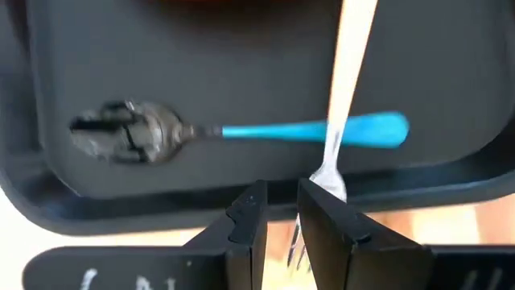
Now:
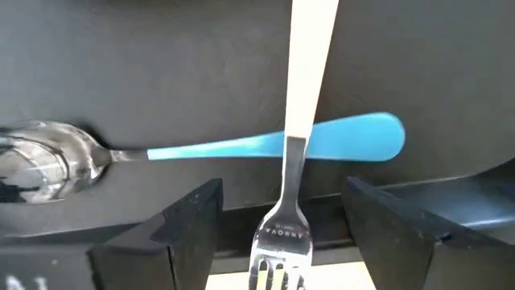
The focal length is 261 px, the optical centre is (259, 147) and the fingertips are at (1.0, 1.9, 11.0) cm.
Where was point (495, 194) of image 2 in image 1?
[471, 169]
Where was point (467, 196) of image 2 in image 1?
[452, 170]
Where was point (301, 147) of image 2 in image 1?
[338, 133]
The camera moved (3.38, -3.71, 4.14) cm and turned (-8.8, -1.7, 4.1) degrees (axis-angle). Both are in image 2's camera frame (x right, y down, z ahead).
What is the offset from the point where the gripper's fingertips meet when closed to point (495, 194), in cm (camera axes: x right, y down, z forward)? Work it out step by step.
In image 1: (471, 169)
Lens distortion: small
With the camera's turn undone = (471, 169) rotated by (8.8, 1.7, -4.1) degrees = (485, 113)
Parallax in y = 113 - 194 = -81 px
Pixels from centre = 113 - 147 = -34 px
Depth = (focal length * move down - pixels from centre * move ahead) / parallax = (261 * (-3.71) - (-34) * 4.14) / (-81) = (-968.31 - (-140.76)) / (-81) = -827.55 / (-81) = 10.2 cm
Right of the camera = (x - centre x) * depth / focal length = (495 - 259) * 10.2 / 261 = 9.2 cm
Down from the camera = (y - centre y) * depth / focal length = (194 - 147) * 10.2 / 261 = 1.8 cm
From the fingertips = (right, down, depth) - fingertips = (9.2, 1.8, 10.2) - (1.0, 1.9, 11.0) = (8.2, -0.1, -0.8) cm
If I closed now, would that point be between the fingertips? no
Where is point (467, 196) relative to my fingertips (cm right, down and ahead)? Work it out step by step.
In image 1: (452, 170)
Lens distortion: small
With the camera's turn undone = (452, 170) rotated by (8.8, 1.7, -4.1) degrees = (464, 115)
Parallax in y = 115 - 196 = -81 px
Pixels from centre = 115 - 147 = -32 px
Depth = (focal length * move down - pixels from centre * move ahead) / parallax = (261 * (-3.71) - (-32) * 4.14) / (-81) = (-968.31 - (-132.48)) / (-81) = -835.83 / (-81) = 10.3 cm
Right of the camera = (x - centre x) * depth / focal length = (467 - 259) * 10.3 / 261 = 8.2 cm
Down from the camera = (y - centre y) * depth / focal length = (196 - 147) * 10.3 / 261 = 1.9 cm
From the fingertips = (right, down, depth) - fingertips = (8.2, 1.9, 10.3) - (1.0, 1.9, 11.0) = (7.2, 0.0, -0.7) cm
If I closed now, would that point be between the fingertips? no
